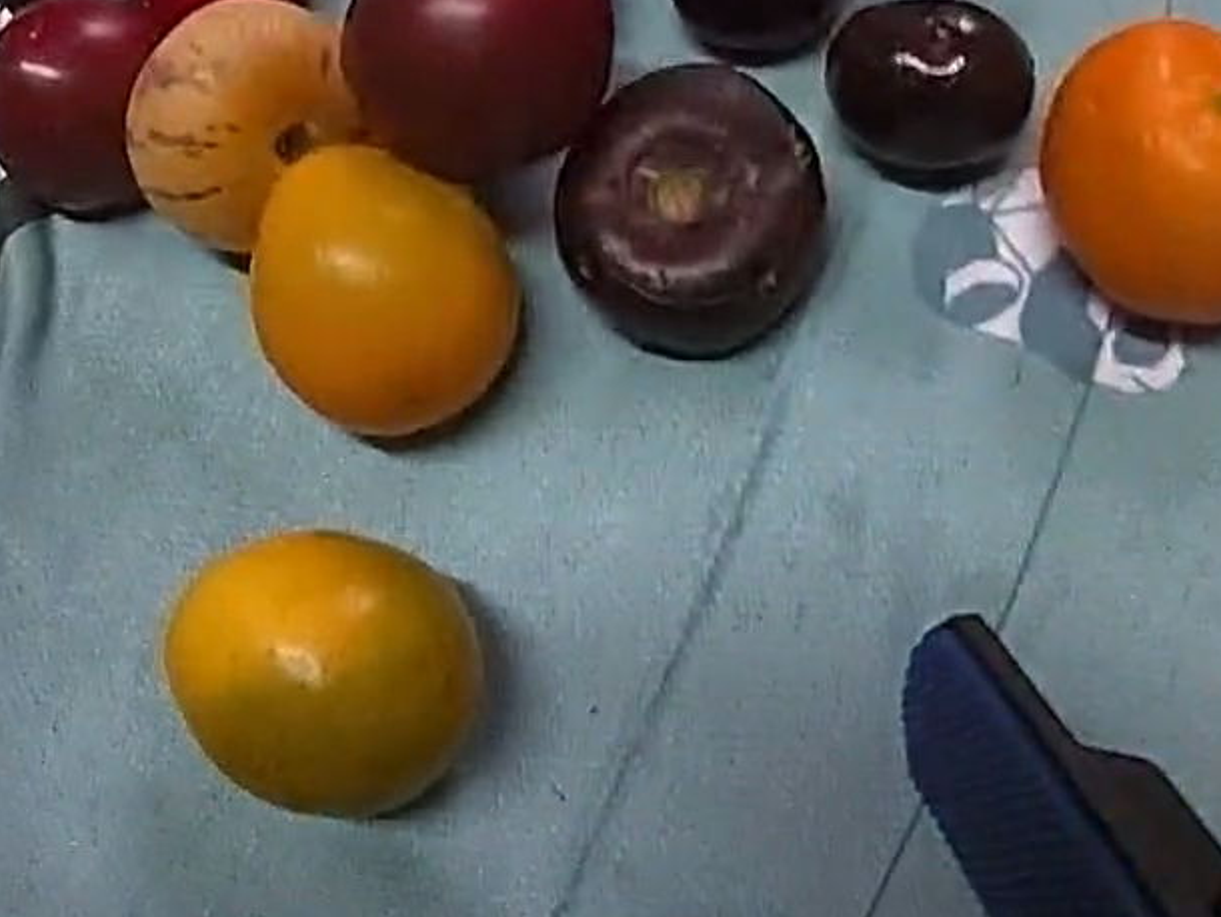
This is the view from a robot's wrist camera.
**Moving the lone yellow-orange citrus which way, left or right, would make it more off-centre in the picture?**
Left.

**Cutting the print down the middle and keeping only the right piece, would you still have most of the lone yellow-orange citrus?**
No.

